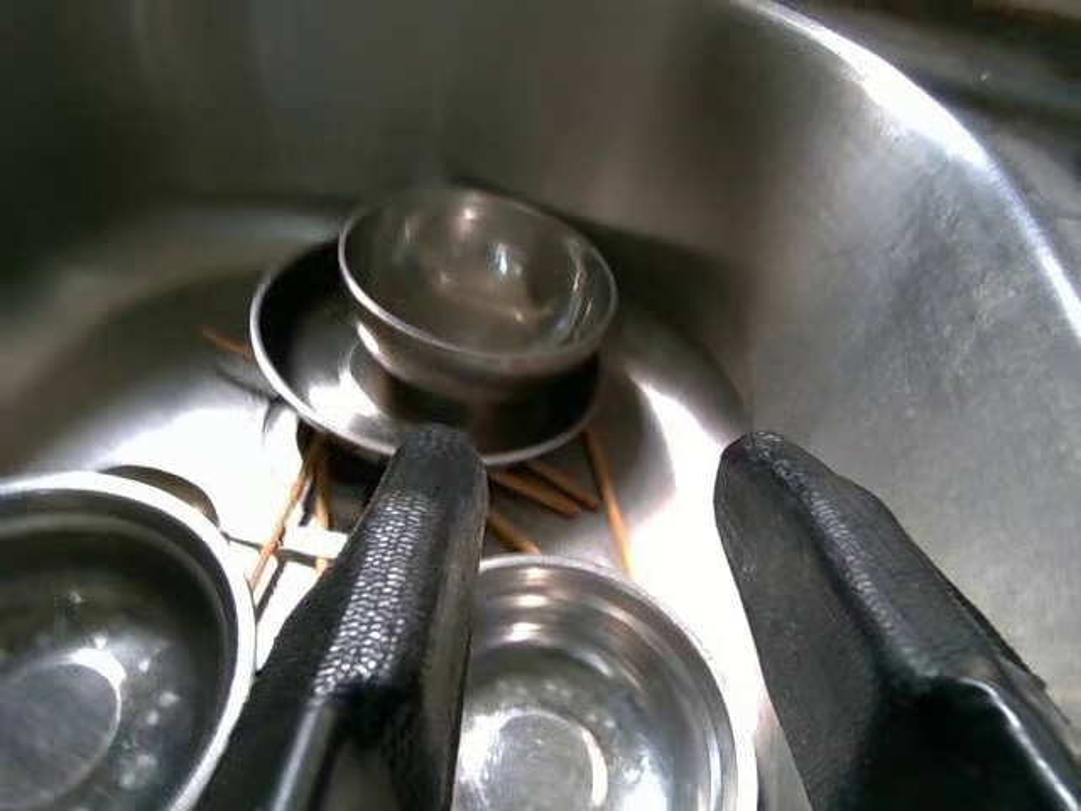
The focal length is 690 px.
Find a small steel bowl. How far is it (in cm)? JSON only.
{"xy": [482, 299], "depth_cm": 40.1}
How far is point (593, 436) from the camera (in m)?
0.366
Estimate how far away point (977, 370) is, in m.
0.197
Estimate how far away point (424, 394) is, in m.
0.345
